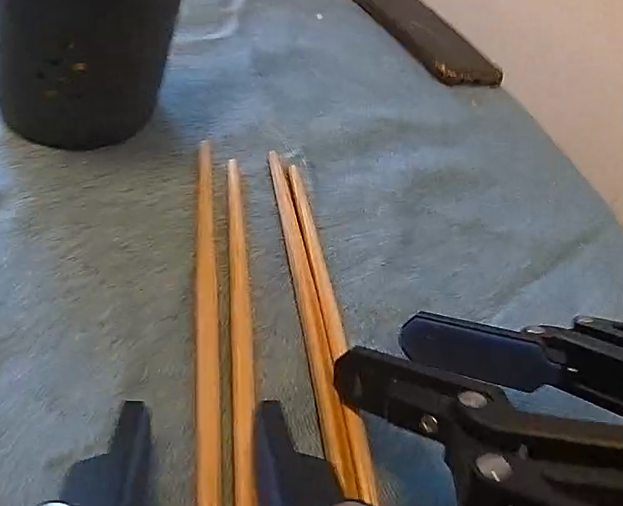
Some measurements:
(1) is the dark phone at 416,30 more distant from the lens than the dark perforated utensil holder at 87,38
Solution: yes
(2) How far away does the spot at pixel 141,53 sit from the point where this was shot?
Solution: 17.3 cm
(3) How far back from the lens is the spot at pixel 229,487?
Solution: 13.3 cm
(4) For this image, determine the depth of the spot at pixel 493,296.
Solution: 22.7 cm
